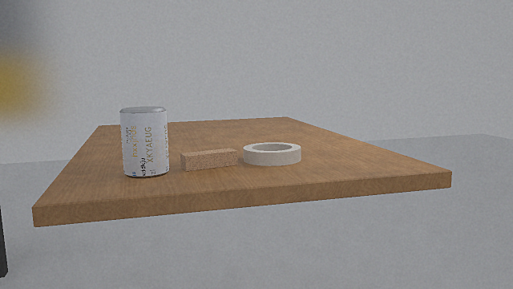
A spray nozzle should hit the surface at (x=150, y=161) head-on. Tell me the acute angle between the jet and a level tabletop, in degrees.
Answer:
0 deg
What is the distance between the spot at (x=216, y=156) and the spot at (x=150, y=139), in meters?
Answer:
0.13 metres
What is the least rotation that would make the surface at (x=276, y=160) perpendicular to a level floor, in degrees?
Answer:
0 deg
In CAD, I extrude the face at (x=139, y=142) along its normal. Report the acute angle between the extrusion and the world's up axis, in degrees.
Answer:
90 deg
